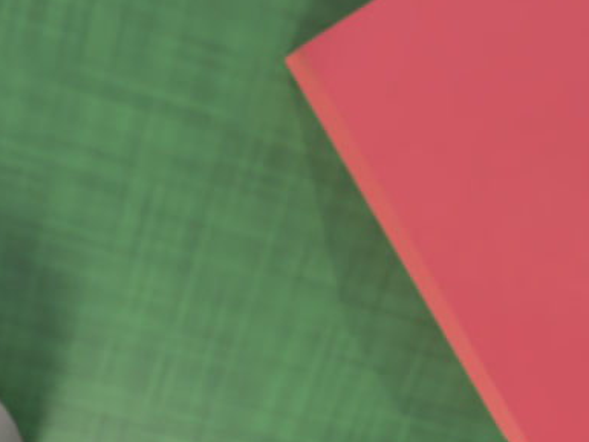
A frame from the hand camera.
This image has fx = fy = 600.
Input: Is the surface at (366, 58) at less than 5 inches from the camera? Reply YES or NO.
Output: YES.
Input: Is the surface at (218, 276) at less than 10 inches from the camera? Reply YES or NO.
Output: YES.
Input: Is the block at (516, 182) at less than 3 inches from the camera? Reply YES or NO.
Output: NO.
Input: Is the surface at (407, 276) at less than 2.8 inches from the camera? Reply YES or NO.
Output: NO.
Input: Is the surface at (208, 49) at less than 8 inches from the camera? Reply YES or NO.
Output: YES.
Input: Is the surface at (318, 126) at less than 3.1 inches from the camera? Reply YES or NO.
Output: NO.
